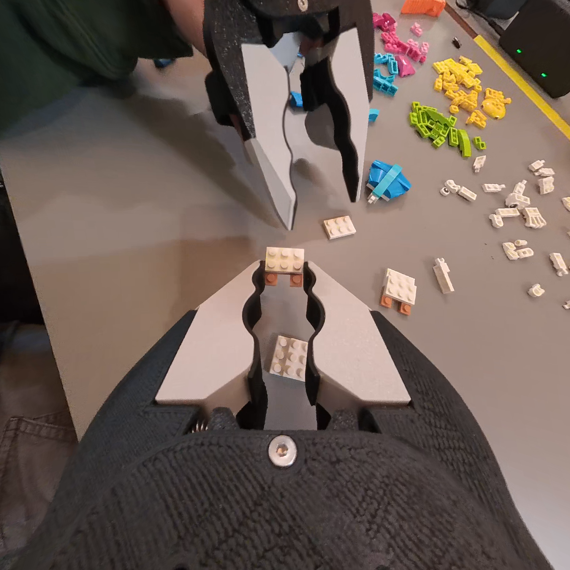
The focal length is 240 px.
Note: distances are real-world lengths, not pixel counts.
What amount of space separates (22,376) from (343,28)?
1.155 ft

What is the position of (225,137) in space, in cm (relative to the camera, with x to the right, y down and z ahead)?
(-5.2, -12.8, 20.9)

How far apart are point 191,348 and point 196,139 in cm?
19.4

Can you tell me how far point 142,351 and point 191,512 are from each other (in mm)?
123

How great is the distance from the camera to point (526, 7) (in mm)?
325

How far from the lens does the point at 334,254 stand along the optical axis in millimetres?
191

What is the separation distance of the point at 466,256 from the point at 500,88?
29.2 centimetres

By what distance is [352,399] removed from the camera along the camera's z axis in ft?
0.211

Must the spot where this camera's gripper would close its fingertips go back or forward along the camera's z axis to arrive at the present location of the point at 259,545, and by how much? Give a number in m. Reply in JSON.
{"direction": "back", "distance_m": 0.115}

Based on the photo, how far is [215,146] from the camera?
204 mm

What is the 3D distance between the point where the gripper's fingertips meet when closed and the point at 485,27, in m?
0.549

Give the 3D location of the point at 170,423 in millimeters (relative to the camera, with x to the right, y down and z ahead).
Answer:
(-28, 34, 59)

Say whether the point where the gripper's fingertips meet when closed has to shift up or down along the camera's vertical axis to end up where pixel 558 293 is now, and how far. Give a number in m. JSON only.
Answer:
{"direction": "down", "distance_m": 0.022}

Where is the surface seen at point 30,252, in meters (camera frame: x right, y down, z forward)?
(-0.160, -0.021, 0.150)

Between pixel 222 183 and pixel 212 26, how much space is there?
9.1cm

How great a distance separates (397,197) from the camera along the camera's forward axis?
0.223 meters

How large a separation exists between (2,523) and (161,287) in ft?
0.676

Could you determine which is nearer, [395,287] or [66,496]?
[66,496]

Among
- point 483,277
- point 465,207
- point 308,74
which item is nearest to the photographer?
point 308,74

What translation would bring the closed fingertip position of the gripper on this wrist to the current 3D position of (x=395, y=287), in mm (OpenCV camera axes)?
(85, 15, 30)

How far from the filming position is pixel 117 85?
205 mm

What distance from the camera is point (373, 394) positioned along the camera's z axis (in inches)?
2.56

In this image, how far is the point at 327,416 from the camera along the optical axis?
5.91 inches

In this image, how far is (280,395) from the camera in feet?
0.491

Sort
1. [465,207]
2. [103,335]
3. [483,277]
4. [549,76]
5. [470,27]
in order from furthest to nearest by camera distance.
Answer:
[470,27] → [549,76] → [465,207] → [483,277] → [103,335]

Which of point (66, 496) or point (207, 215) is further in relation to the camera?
point (207, 215)

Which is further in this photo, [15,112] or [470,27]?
[470,27]
